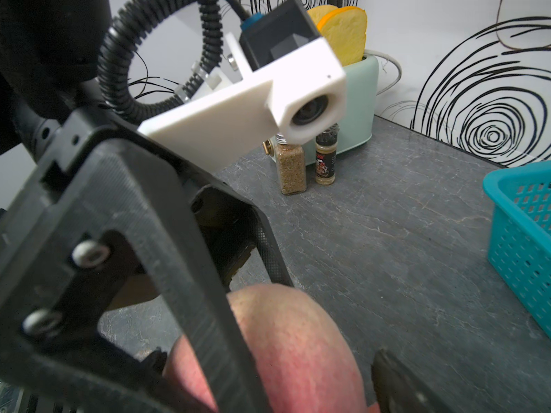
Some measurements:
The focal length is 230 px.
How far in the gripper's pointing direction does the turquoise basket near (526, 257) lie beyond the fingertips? 12.6 centimeters
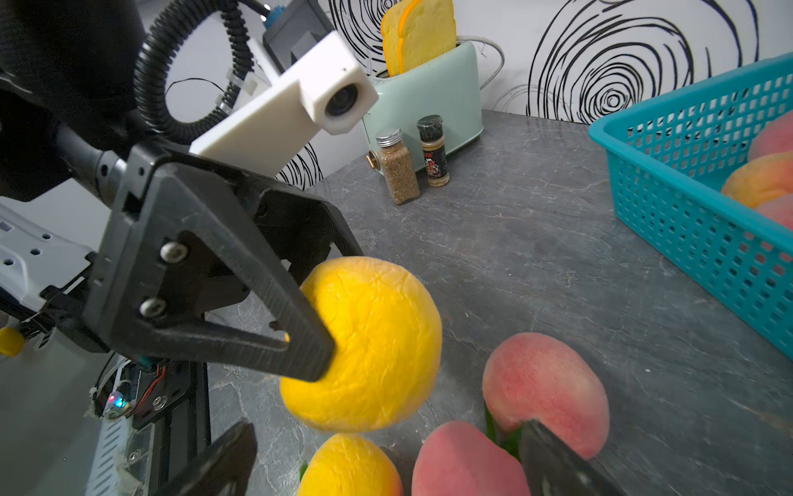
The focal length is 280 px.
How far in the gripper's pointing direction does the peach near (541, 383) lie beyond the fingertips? 5.9 centimeters
